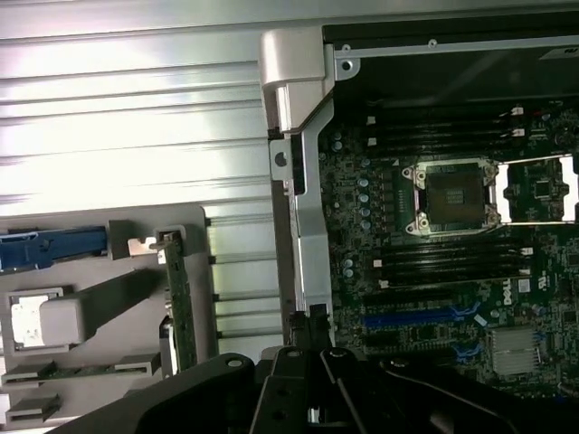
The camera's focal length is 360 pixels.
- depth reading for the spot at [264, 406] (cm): 7.8
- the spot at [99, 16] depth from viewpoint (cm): 36.0
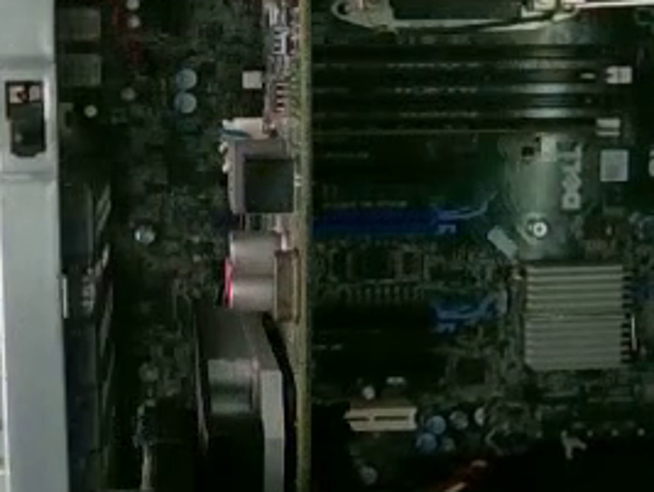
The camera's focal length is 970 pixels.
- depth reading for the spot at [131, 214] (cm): 39.2
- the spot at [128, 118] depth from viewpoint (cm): 38.4
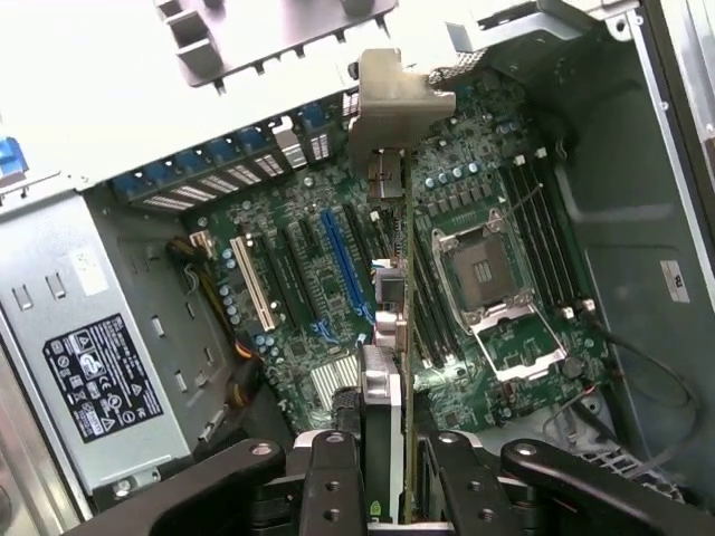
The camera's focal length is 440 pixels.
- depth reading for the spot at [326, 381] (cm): 39.5
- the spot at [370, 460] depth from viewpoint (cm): 12.6
